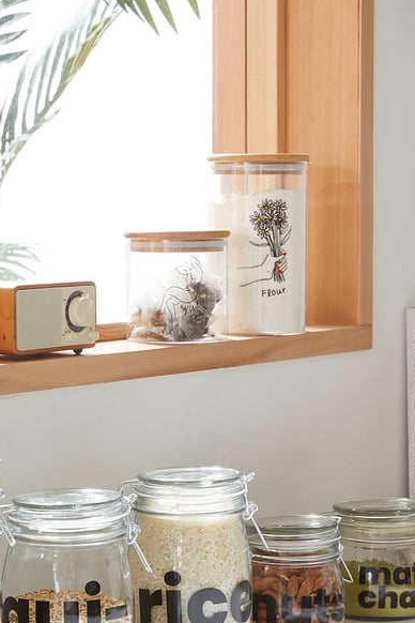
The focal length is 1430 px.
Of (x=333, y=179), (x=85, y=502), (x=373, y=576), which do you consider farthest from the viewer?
(x=333, y=179)

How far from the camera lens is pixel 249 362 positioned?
1584 mm

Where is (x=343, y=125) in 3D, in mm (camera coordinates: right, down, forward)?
(161, -218, 1723)

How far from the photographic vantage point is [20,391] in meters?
1.35

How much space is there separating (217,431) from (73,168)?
35cm

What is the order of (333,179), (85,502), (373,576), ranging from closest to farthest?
(85,502), (373,576), (333,179)

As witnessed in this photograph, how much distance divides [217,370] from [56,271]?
0.23m

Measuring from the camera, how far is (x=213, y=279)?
1.57 m

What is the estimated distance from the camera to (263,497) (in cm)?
162

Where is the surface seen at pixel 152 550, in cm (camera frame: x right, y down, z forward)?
(-5, 21, 125)

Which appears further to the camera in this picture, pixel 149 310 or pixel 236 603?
pixel 149 310

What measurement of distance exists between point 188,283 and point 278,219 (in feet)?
0.48

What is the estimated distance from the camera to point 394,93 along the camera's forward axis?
1765 millimetres

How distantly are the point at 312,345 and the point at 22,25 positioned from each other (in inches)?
19.0

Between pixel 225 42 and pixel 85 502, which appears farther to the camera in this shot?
pixel 225 42

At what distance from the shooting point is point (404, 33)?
5.82 ft

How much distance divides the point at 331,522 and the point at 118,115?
57 cm

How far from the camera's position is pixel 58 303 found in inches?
55.0

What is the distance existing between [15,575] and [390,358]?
2.40 feet

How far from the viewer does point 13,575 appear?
3.85ft

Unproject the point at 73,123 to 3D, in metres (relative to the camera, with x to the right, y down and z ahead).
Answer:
(-0.15, -0.21, 1.64)

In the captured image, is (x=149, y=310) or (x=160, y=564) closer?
(x=160, y=564)

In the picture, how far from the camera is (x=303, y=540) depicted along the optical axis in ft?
4.46
